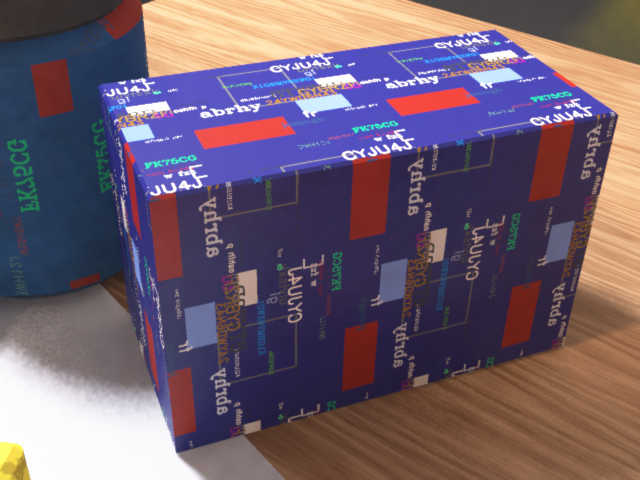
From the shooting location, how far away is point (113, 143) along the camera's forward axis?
0.746 ft

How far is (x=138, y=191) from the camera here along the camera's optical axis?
20.0 cm

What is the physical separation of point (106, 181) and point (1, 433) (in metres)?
0.08

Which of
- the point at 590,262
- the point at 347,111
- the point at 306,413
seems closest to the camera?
the point at 347,111

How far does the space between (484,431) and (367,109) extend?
0.10m

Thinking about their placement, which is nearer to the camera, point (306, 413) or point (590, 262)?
point (306, 413)

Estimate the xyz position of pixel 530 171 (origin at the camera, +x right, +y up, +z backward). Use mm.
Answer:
(54, 18, -226)

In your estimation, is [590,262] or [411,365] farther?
[590,262]

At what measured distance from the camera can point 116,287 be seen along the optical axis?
0.29m

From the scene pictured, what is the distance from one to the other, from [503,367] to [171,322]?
109 millimetres

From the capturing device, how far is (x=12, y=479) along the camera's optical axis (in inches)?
7.59

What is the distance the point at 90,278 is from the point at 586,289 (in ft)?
0.55

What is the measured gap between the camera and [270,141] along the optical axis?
0.687ft

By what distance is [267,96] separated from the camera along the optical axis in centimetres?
22.9

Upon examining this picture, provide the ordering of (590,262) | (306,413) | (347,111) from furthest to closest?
(590,262) > (306,413) > (347,111)

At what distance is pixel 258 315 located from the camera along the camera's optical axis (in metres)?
0.22

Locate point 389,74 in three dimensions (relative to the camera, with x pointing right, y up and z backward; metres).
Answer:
(0.019, 0.046, -0.242)

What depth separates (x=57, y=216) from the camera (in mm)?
266

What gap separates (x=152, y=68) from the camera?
43.8 cm

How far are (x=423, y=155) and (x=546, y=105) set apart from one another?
42 mm

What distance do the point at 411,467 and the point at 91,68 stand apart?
142 millimetres

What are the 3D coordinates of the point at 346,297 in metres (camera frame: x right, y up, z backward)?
(0.007, -0.015, -0.226)
